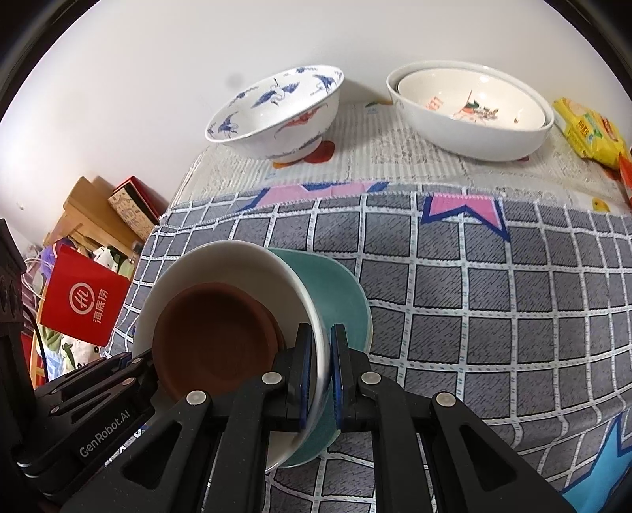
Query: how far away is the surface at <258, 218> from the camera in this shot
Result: Close to 22.9 cm.
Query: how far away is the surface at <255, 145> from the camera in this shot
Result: Close to 21.8 cm.
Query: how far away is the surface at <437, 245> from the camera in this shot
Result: Close to 17.5 cm.
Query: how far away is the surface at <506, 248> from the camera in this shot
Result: Close to 15.4 cm.
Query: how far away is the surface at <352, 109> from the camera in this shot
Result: Close to 30.5 cm.
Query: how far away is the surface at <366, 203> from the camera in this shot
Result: Close to 19.4 cm.
